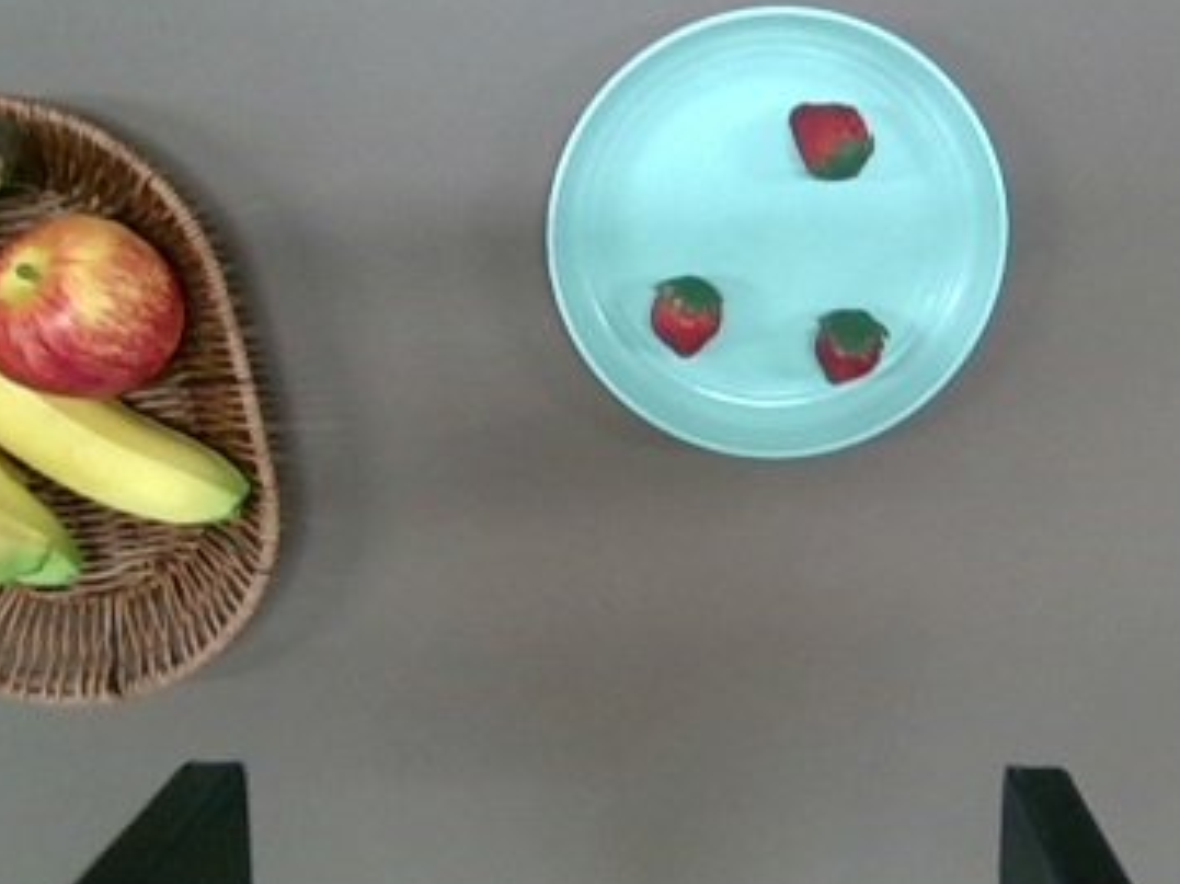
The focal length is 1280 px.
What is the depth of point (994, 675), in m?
0.64
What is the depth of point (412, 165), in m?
0.56
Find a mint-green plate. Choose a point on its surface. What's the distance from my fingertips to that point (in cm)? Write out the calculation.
Where the fingertips would meet: pixel (630, 794), depth ≈ 16.4 cm
Mint-green plate: pixel (682, 182), depth ≈ 55.9 cm
Ahead = object depth − fingertip depth = 55.9 − 16.4 = 39.5 cm
Right of the fingertips ≈ -0.2 cm
Down from the fingertips ≈ -12.0 cm
Total distance = √(ahead² + right² + down²) = √(39.5² + (-0.2)² + (-12.0)²) = 41.3 cm
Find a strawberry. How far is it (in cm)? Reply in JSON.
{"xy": [836, 142], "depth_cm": 52.8}
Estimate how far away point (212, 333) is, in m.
0.55
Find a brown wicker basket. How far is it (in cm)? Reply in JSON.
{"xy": [162, 593], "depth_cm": 59.4}
